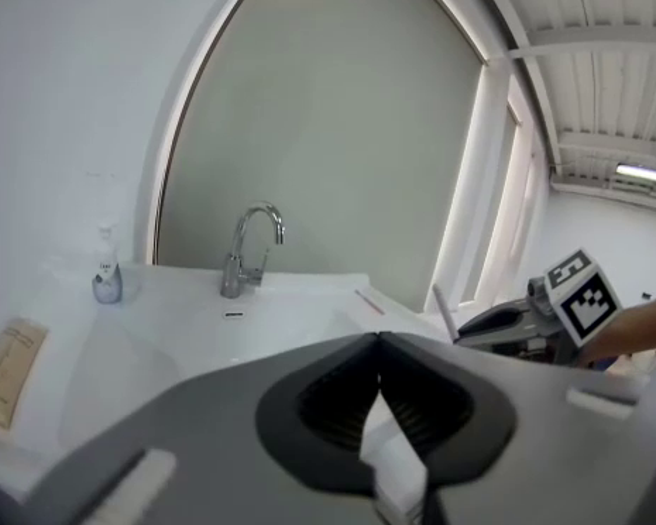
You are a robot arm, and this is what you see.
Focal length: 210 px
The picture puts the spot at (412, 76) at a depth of 771 mm.
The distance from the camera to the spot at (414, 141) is 923 mm.
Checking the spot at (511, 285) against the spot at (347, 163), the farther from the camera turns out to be the spot at (511, 285).
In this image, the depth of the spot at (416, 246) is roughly 1200 mm.
